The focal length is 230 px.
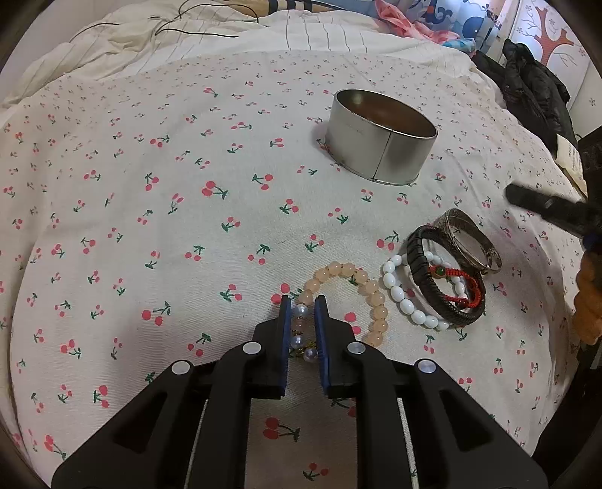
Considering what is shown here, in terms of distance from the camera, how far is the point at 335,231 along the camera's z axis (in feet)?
0.489

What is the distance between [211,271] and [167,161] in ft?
0.357

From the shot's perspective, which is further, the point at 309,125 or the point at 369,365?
the point at 309,125

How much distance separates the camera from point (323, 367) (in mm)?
72

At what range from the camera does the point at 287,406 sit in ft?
0.295

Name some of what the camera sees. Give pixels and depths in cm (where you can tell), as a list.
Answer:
- round metal tin (379,137): 15.0 cm
- peach bead bracelet (353,289)
- black leather band (440,285)
- white bead bracelet (402,300)
- silver bangle (470,240)
- rumpled white duvet (188,45)

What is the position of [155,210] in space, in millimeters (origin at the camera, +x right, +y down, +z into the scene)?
(-103, -25, 141)

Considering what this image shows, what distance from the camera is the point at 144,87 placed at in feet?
0.779

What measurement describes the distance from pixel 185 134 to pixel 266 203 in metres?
0.115

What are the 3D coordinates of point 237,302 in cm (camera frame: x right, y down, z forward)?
(-3.3, 3.0, 11.9)

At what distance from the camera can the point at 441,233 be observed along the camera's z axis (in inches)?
6.08

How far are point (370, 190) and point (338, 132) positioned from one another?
55 millimetres

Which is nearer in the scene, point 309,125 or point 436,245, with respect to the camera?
point 436,245

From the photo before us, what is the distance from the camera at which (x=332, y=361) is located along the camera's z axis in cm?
7.3

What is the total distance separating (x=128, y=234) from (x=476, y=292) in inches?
9.92

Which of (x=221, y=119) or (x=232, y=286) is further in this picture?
(x=221, y=119)

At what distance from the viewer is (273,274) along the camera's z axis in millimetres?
131

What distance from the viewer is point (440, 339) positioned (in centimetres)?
11.5
